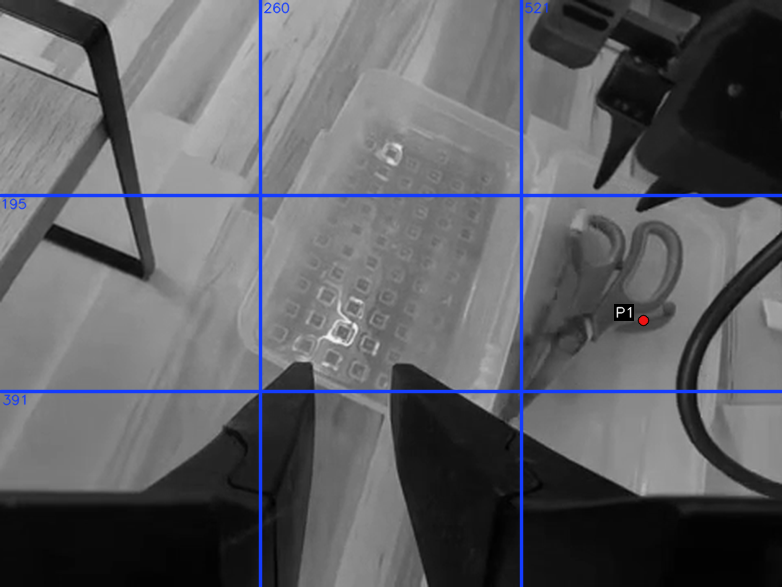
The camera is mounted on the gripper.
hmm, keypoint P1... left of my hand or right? right
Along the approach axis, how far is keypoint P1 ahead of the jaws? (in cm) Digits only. 22.3
